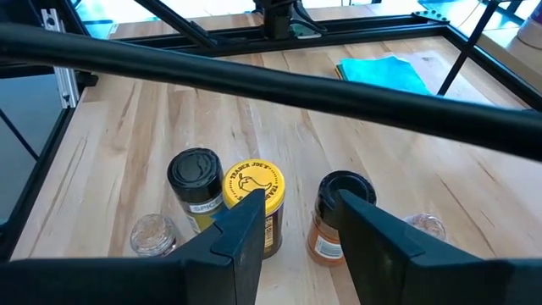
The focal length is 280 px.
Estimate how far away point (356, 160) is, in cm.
36.9
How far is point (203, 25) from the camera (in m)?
0.615
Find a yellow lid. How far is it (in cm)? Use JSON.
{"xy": [255, 174], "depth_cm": 21.7}
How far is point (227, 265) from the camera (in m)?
0.055
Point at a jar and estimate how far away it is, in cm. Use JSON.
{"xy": [195, 169], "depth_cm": 22.4}
